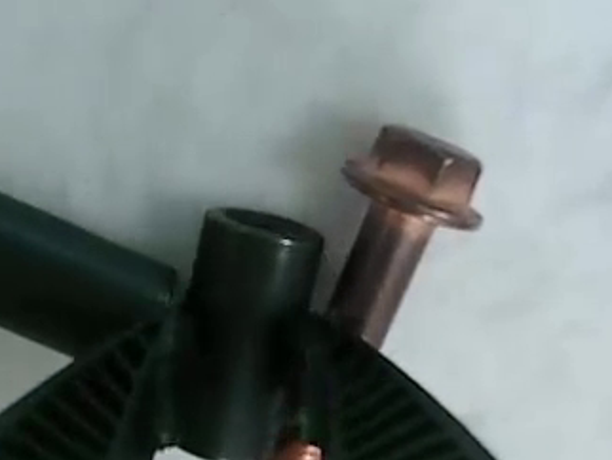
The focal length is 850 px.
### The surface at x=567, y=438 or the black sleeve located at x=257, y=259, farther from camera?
The surface at x=567, y=438

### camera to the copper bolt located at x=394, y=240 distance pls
Approximately 12.4 centimetres

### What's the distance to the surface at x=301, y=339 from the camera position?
Approximately 12.1 centimetres

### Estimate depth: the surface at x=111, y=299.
Approximately 12.2 centimetres

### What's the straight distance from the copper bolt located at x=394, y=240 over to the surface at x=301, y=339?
Approximately 1.9 centimetres

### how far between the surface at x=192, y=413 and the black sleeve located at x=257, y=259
Approximately 2.5 centimetres

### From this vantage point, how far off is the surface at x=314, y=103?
Approximately 12.6 centimetres

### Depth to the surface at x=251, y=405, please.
Approximately 12.3 centimetres

